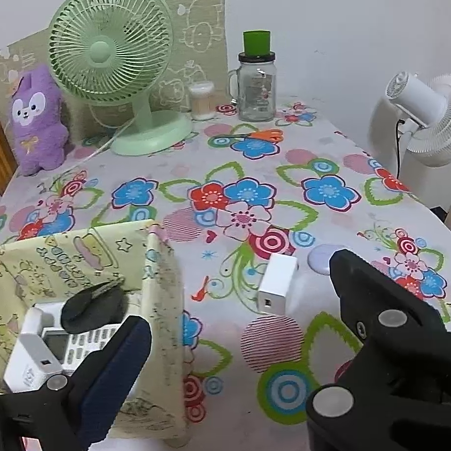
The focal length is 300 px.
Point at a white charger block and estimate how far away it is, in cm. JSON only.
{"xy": [276, 281], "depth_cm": 26.5}
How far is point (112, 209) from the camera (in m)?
0.396
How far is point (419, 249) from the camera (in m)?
0.338
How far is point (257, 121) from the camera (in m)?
0.590
